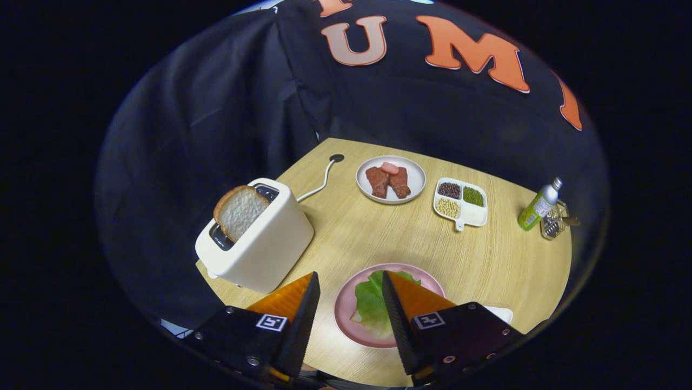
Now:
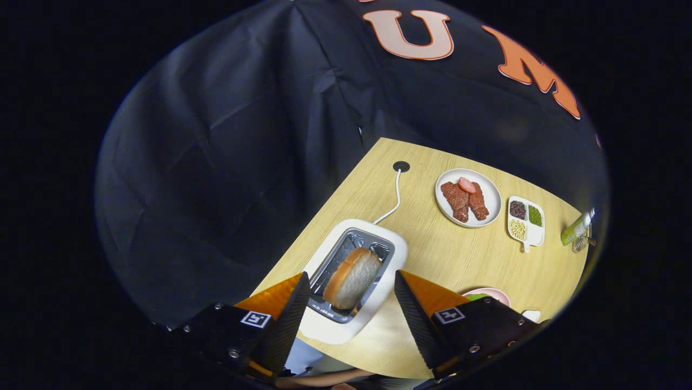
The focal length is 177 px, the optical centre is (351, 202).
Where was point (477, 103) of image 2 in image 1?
[411, 99]
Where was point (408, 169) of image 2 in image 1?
[342, 160]
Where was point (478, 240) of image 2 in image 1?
[397, 216]
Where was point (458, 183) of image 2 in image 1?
[381, 166]
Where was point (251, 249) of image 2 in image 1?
hidden
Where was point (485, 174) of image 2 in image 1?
[416, 160]
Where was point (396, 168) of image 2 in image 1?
[331, 159]
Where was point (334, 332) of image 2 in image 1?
[220, 257]
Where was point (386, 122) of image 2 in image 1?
[340, 127]
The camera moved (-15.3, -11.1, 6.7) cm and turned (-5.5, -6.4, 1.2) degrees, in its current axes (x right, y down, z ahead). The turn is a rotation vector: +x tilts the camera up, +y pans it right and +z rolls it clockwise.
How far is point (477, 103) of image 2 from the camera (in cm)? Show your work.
Match in image 1: (411, 99)
Lens distortion: too large to triangulate
Estimated depth ≈ 38.8 cm
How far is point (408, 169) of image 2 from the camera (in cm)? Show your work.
Match in image 1: (342, 160)
Lens distortion: too large to triangulate
Estimated depth ≈ 53.9 cm
